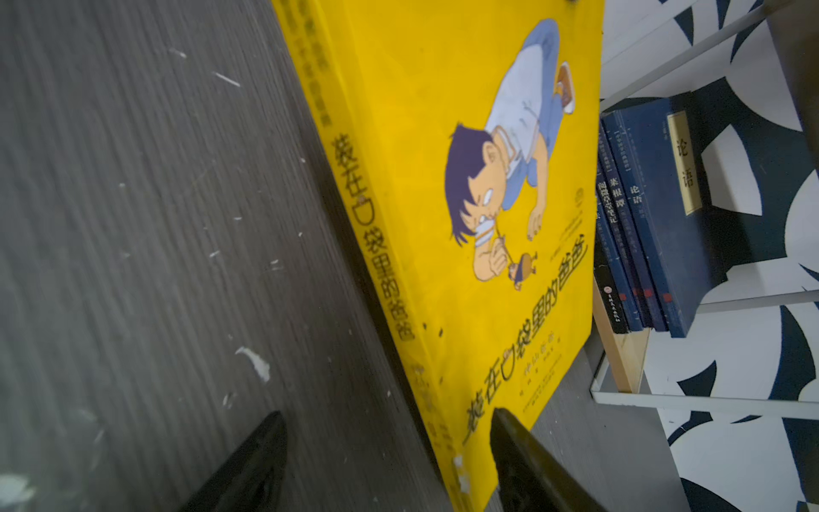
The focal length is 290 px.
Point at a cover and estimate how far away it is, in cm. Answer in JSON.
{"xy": [453, 93], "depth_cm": 8.8}
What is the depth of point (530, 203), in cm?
13.1
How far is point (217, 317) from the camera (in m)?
0.104
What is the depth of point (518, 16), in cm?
10.1
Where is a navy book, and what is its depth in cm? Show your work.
Location: (652, 130)
Edge pixels: (646, 103), (703, 296)
Size in pixels = √((703 - 646)² + (296 - 103)²) = 201 px
Physical size ≈ 18.5 cm
Distance = focal length · physical size / size in pixels = 290 · 18.5 / 201 = 26.7 cm
